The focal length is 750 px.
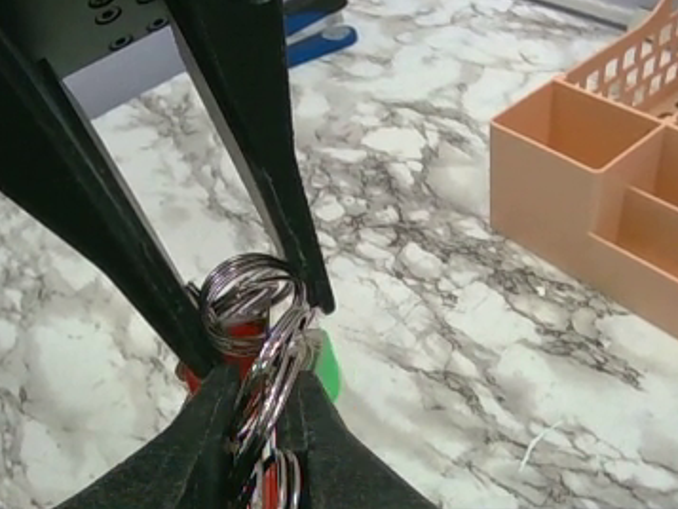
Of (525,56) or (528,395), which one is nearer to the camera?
(528,395)

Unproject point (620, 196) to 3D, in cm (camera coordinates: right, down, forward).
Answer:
(16.7, -3.4, 45.7)

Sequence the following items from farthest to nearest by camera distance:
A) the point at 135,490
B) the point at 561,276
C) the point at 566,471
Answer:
1. the point at 561,276
2. the point at 566,471
3. the point at 135,490

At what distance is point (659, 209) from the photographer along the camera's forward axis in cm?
44.4

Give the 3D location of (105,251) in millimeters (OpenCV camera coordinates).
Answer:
(-44, 0, 138)

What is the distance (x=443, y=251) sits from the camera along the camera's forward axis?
526 millimetres

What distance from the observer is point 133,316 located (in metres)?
0.52

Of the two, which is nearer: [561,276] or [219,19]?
[219,19]

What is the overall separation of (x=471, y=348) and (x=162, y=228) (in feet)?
0.87

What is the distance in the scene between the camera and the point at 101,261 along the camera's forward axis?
13.9cm

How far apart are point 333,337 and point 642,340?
186mm

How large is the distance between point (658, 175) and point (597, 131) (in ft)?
0.16

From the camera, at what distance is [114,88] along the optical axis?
29.98 inches

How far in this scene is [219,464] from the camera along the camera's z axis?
97 mm

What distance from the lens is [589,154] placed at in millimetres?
506

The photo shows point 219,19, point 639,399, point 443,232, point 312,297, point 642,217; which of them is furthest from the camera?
point 443,232

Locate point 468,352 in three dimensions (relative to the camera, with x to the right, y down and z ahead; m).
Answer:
(0.078, 0.060, 0.458)

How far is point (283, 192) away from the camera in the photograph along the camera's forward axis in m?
0.15

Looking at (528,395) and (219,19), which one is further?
(528,395)

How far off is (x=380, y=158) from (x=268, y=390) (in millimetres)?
495

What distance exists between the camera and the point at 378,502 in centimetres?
8.0

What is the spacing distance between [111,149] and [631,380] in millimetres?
484

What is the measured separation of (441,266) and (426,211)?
60 millimetres
